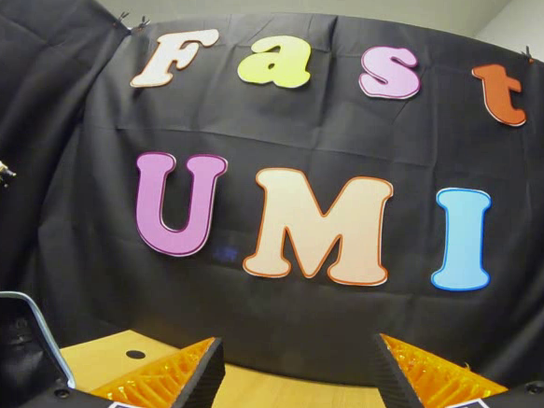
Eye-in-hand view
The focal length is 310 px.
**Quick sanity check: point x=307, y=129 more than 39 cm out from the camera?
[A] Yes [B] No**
A

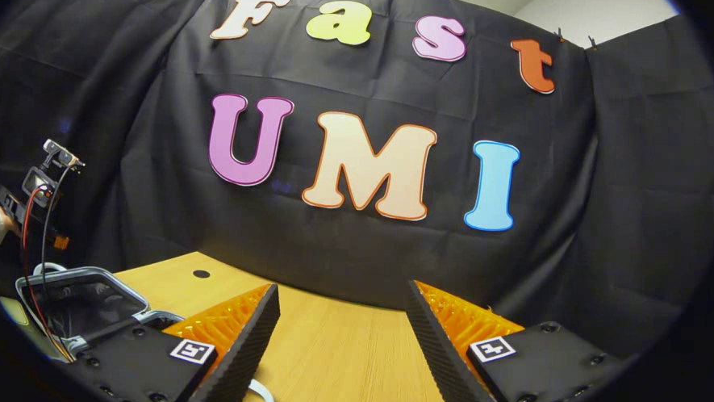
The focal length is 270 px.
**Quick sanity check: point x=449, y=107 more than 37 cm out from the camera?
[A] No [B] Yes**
B

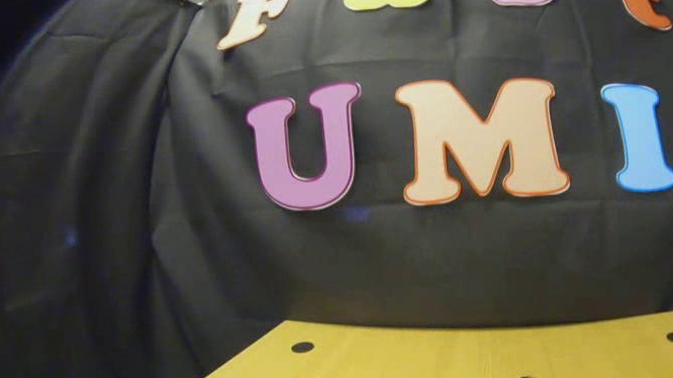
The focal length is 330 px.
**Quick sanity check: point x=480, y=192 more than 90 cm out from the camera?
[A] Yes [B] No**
B

